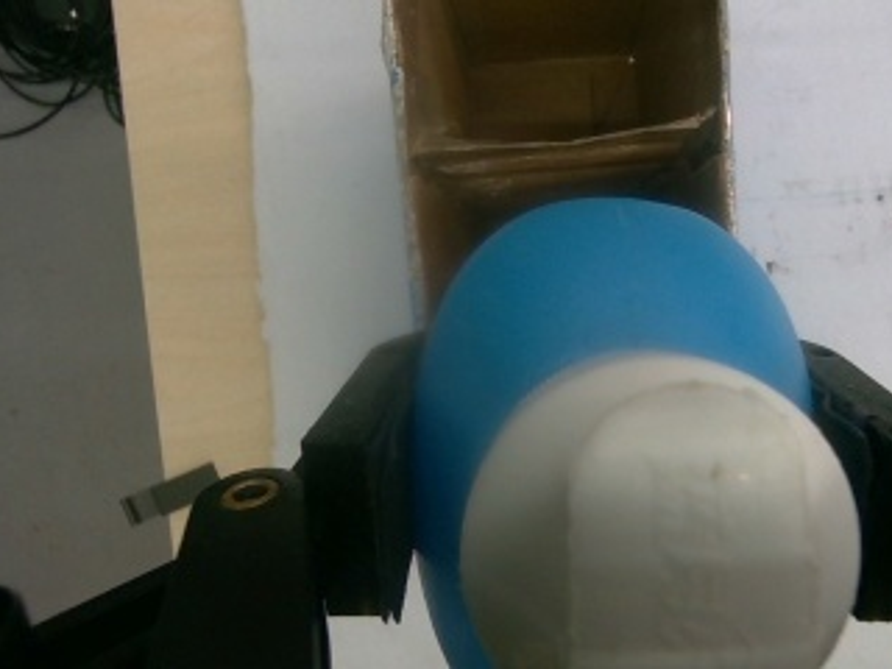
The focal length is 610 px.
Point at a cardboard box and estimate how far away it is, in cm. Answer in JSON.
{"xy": [561, 93], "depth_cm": 35.1}
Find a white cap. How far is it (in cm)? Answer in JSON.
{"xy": [659, 550], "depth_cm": 5.3}
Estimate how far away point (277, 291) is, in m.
0.372
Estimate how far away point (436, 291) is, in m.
0.209
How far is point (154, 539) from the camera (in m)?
1.062
